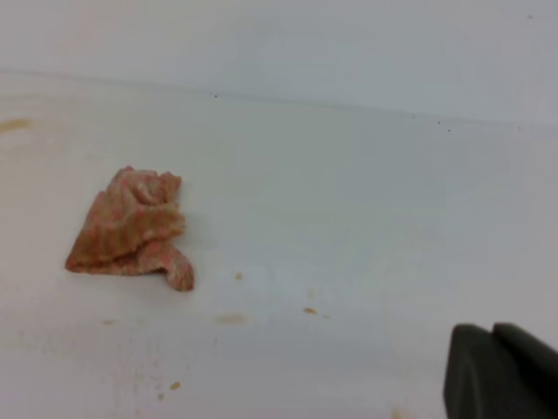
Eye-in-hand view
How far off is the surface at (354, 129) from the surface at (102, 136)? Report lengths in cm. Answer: 25.0 centimeters
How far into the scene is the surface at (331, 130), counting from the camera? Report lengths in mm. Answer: 545 millimeters
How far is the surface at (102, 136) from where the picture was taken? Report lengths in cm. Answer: 48.6 centimeters
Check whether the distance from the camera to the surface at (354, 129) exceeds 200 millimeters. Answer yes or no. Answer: Yes
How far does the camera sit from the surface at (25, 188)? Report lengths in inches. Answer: 15.9 inches
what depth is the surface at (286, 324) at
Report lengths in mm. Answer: 324 millimeters
